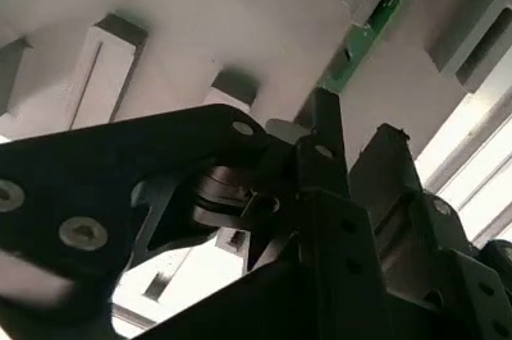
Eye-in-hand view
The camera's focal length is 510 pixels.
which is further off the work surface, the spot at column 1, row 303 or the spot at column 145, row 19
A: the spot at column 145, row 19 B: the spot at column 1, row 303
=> B
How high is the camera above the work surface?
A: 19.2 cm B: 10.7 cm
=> A
